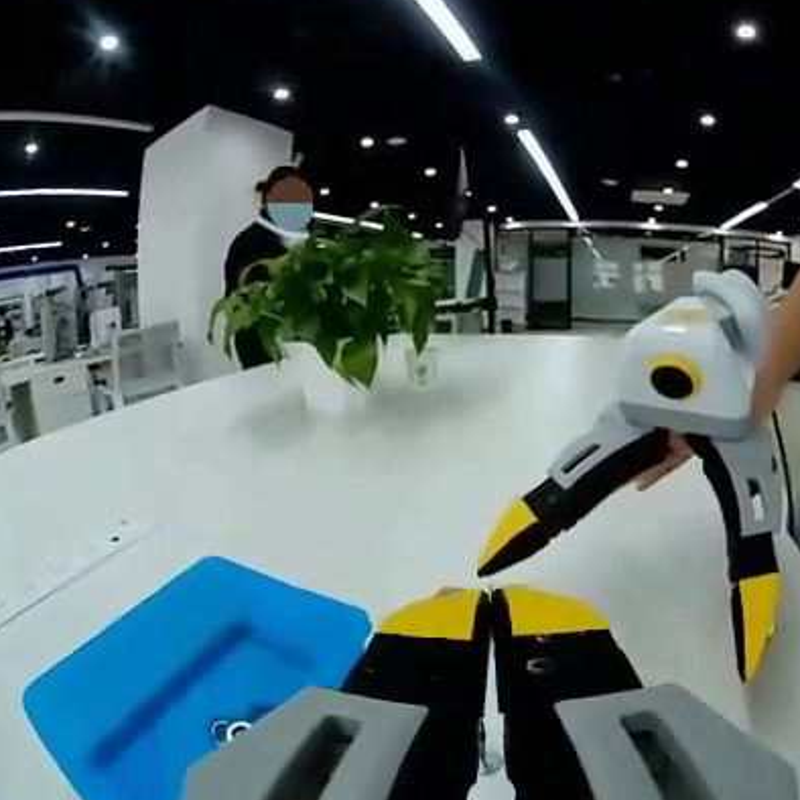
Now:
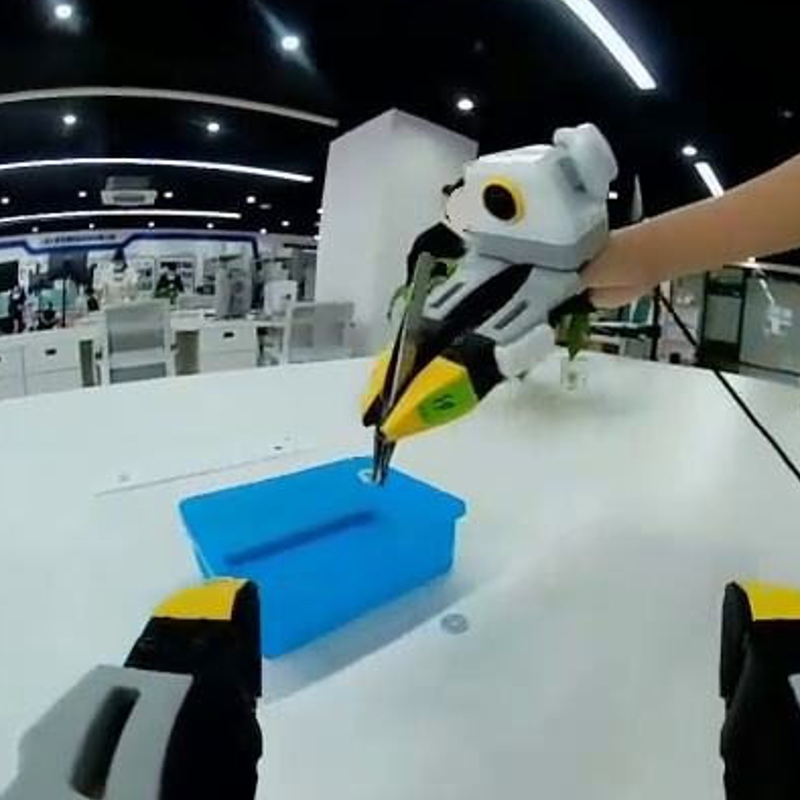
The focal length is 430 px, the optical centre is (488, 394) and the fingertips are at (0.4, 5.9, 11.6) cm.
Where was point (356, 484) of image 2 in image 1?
[220, 594]
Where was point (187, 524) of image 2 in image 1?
[35, 726]
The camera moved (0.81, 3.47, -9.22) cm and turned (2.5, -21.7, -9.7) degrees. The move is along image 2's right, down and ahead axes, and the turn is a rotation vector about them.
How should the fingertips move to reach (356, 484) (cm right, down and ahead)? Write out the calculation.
Same point in image 1: (220, 594)
Lens distortion: too large to triangulate
Depth by eye: about 33.9 cm
Right of the camera: about -10.9 cm
Down from the camera: about 7.4 cm
From the fingertips = (right, down, depth) - fingertips = (-10.9, 7.4, 33.9) - (0.4, 5.9, 11.6) = (-11.3, 1.5, 22.3) cm
Between the fingers? no
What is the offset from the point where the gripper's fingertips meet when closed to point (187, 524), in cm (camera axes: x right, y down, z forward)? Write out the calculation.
Same point in image 1: (35, 726)
Lens distortion: too large to triangulate
Depth by eye: about 20.4 cm
Right of the camera: about -18.2 cm
Down from the camera: about 7.9 cm
From the fingertips = (right, down, depth) - fingertips = (-18.2, 7.9, 20.4) - (0.4, 5.9, 11.6) = (-18.6, 2.0, 8.8) cm
Between the fingers? no
